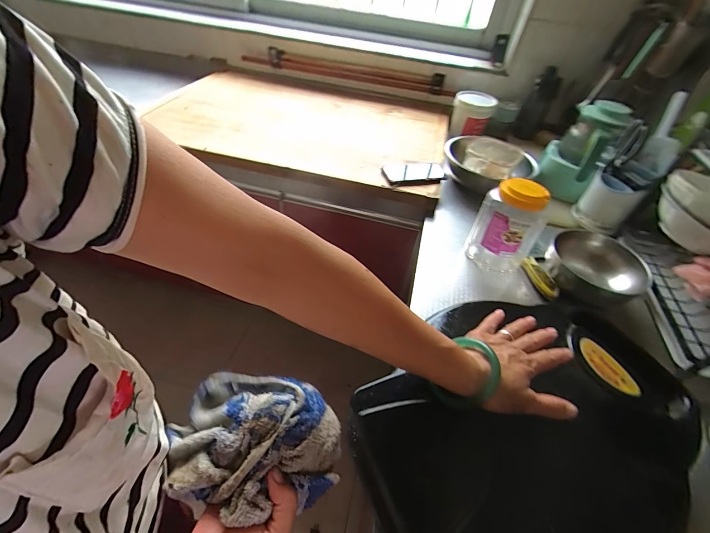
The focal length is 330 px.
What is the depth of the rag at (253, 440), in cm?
33.9
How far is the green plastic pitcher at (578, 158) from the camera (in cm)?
81.9
